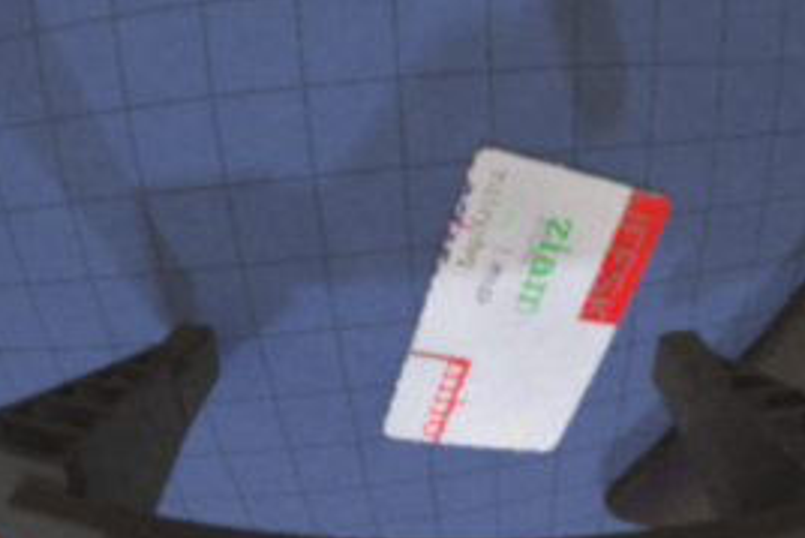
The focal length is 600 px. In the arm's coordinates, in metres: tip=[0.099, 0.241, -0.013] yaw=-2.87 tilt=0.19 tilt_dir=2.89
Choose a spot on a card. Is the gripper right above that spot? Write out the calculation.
Card: at (521, 305)
Spot straight below the gripper: (428, 331)
Gap right in the image ≈ 0.023 m
Gap up in the image ≈ 0.006 m
Image right, in the arm's axes = (cos(yaw), sin(yaw)) = (cos(-2.87), sin(-2.87)) = (-0.963, -0.268)
Image up, in the arm's axes = (-sin(yaw), cos(yaw)) = (0.268, -0.963)
Move = gap right × image right + gap up × image up = 0.023 × (-0.963, -0.268) + 0.006 × (0.268, -0.963) = (-0.021, -0.012) m
New position = tip + move = (0.099, 0.241) + (-0.021, -0.012) = (0.078, 0.229) m
Distance to move = √((-0.021)² + (-0.012)²) = 0.024 m
Lined up (within 0.02 m)? 0.024 ≥ 0.02, so no
